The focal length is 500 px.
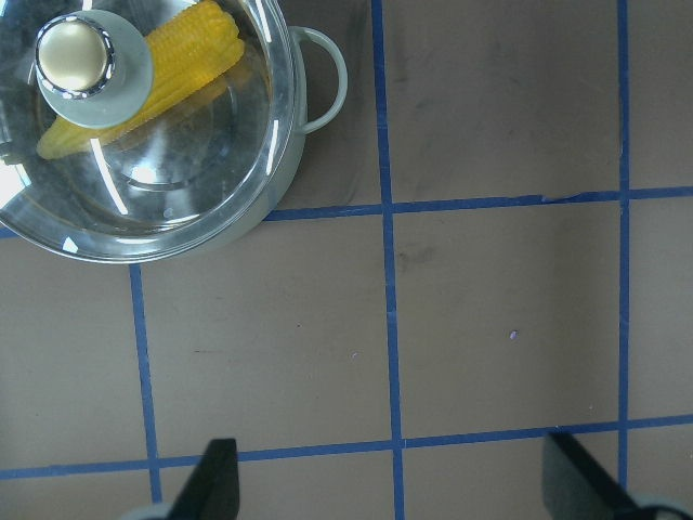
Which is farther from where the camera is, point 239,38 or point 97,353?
point 97,353

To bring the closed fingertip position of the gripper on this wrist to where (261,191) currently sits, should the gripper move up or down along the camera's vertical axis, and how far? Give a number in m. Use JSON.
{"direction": "up", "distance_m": 0.104}

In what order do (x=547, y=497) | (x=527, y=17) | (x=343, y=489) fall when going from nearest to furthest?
(x=547, y=497) < (x=527, y=17) < (x=343, y=489)

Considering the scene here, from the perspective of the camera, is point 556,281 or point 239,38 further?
point 556,281

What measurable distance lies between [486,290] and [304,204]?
0.199 metres

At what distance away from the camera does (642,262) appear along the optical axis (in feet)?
1.659

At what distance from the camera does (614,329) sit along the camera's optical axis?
511 mm

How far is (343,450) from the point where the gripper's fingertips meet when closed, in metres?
0.374

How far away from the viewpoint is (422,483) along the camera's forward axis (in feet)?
1.694

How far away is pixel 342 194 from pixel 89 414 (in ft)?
1.075

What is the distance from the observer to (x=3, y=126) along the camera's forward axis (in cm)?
36.0

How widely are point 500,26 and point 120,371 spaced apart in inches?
19.36

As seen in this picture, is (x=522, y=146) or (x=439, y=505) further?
(x=439, y=505)

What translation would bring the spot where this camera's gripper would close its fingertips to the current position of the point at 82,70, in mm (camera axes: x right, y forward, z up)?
(-144, 86, 152)

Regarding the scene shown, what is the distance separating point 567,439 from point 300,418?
397 millimetres

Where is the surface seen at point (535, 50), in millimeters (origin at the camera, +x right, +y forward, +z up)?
(174, 477, 197)

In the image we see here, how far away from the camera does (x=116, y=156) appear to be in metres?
0.395

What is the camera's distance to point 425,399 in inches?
19.96

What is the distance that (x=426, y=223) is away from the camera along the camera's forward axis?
0.488 m

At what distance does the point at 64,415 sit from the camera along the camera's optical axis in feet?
1.596

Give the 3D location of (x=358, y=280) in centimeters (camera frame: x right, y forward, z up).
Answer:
(0.6, 49.0, -2.3)

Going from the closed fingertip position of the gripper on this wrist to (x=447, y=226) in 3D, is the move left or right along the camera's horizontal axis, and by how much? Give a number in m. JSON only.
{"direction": "right", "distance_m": 0.082}

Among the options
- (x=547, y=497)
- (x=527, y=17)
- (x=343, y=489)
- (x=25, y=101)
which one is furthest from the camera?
(x=343, y=489)

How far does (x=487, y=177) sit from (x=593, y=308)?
173 mm

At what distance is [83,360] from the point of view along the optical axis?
0.482 meters

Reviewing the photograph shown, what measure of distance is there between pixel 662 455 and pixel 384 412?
30.2 cm

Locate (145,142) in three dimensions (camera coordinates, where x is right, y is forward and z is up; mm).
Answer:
(-165, 398, 91)
